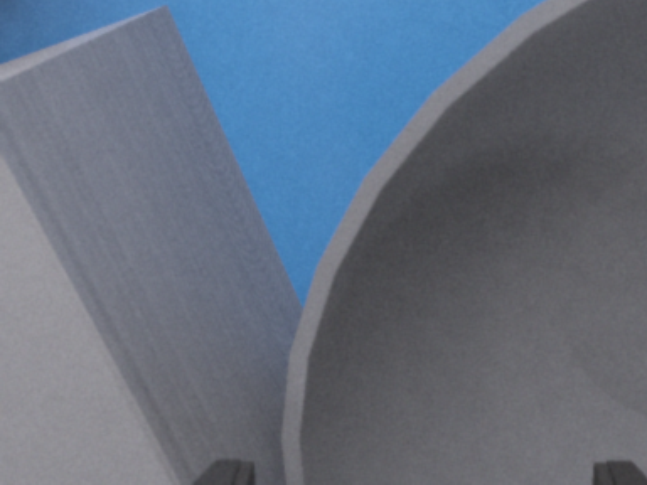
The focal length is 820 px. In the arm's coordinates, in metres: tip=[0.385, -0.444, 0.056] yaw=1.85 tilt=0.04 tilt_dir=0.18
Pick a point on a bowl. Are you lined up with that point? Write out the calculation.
Bowl: at (615, 234)
Spot straight below the gripper: (425, 295)
Error right in the image ≈ 0.045 m
Error up in the image ≈ 0.005 m
Image right, in the arm's axes = (cos(yaw), sin(yaw)) = (cos(1.85), sin(1.85)) = (-0.276, 0.961)
Image up, in the arm's axes = (-sin(yaw), cos(yaw)) = (-0.961, -0.276)
Move = error right × image right + error up × image up = 0.045 × (-0.276, 0.961) + 0.005 × (-0.961, -0.276) = (-0.017, 0.042) m
Goal = tip + move = (0.385, -0.444) + (-0.017, 0.042) = (0.368, -0.402) m
Distance to move = √((-0.017)² + 0.042²) = 0.045 m
Lined up (within 0.02 m)? 0.045 ≥ 0.02, so no
